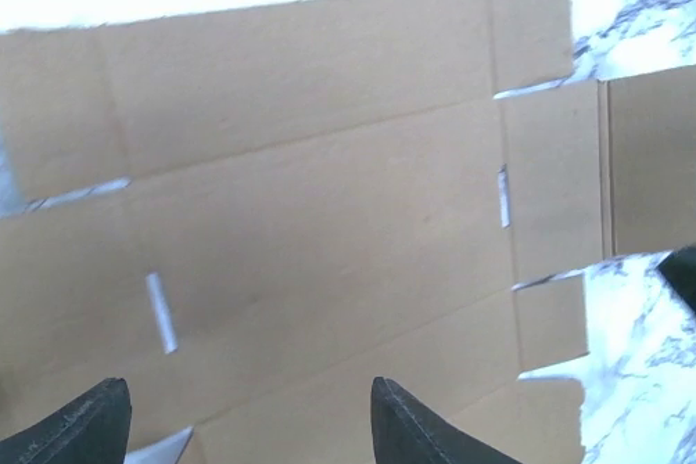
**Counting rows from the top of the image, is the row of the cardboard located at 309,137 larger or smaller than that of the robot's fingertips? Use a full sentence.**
The row number is smaller for the cardboard located at 309,137.

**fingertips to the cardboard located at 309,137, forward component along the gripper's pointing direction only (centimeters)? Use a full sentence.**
The gripper's remaining advance to be level with the cardboard located at 309,137 is 11.7 cm.

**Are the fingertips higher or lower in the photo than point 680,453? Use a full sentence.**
The fingertips are higher in the photo.

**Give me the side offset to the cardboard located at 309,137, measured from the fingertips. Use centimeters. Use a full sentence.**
Relative to the jaws, the side-to-side position of the cardboard located at 309,137 is 2.1 cm to the right.

